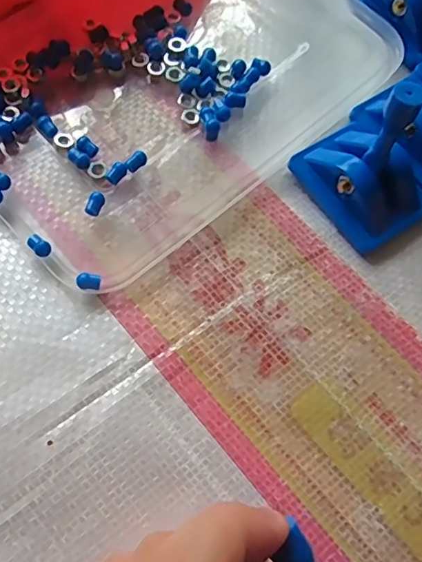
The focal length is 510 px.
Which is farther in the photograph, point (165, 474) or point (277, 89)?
point (277, 89)

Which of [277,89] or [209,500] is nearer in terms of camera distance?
[209,500]

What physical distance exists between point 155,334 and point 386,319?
0.252 ft

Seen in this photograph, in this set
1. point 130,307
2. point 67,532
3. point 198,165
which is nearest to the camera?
point 67,532

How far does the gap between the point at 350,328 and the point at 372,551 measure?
67 millimetres

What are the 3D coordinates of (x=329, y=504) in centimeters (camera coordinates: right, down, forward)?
(3.4, 6.5, 15.0)

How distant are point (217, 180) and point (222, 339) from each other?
0.061m

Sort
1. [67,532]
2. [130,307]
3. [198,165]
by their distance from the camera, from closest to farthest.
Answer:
1. [67,532]
2. [130,307]
3. [198,165]

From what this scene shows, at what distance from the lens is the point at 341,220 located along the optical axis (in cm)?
18.5

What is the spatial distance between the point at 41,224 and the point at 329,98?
0.404 ft

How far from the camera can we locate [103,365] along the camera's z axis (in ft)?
0.516

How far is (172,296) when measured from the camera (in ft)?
0.556

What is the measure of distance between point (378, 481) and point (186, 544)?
81 millimetres

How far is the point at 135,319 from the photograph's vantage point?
0.541 ft

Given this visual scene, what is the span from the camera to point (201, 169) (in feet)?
0.625

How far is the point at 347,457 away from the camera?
155mm

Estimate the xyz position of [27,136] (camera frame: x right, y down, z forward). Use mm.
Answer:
(-69, -54, 190)

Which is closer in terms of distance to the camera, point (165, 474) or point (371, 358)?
point (165, 474)

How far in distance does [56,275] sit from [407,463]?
0.409ft

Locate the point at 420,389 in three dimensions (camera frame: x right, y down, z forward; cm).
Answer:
(6.6, 3.5, 16.7)

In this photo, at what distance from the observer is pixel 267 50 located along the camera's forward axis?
0.709 ft

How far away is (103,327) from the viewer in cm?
16.3

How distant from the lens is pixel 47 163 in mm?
184
